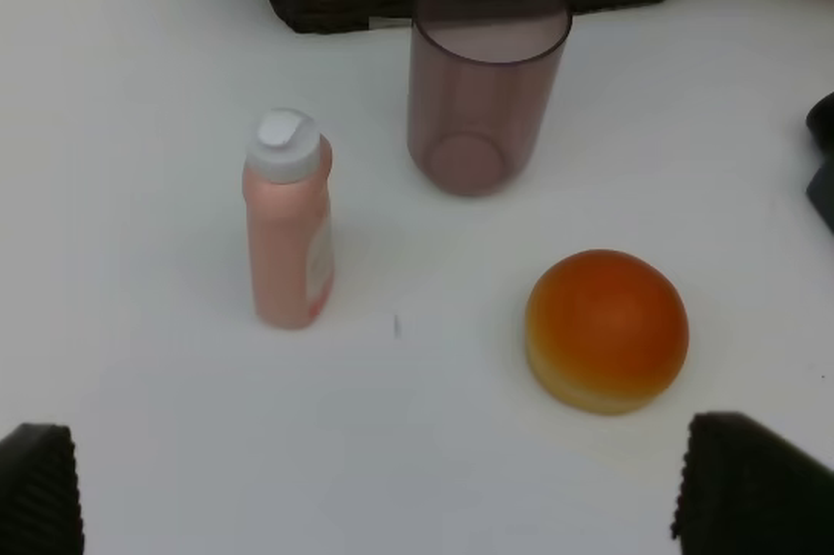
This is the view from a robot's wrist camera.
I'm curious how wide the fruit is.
6.5 cm

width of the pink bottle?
3.3 cm

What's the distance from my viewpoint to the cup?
38.4 cm

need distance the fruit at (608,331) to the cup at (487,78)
11.3 cm

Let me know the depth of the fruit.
36.9 cm

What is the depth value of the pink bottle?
35.2 cm

